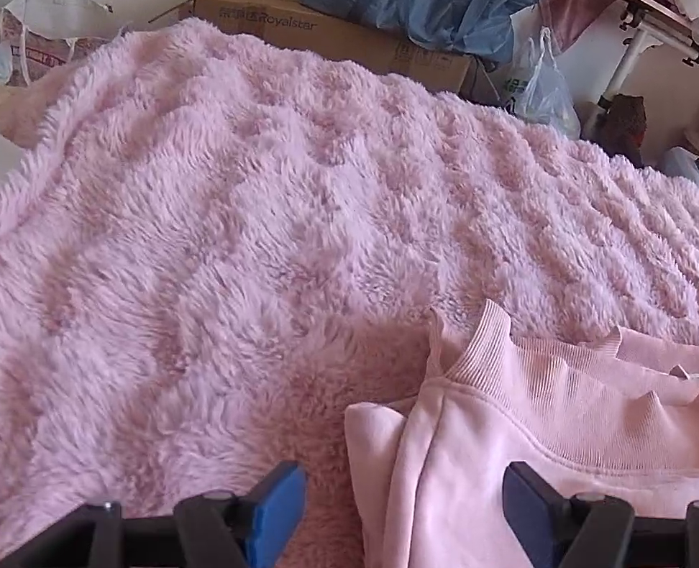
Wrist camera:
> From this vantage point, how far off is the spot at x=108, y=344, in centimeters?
The camera is 25.7 cm from the spot at x=108, y=344.
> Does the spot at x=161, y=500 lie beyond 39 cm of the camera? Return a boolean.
False
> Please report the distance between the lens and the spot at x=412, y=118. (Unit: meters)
I'd say 0.539 m.
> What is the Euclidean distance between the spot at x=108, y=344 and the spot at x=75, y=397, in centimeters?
~3.6 cm
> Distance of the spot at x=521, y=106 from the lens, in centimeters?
About 122.6 cm.
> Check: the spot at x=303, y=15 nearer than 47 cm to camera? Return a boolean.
False
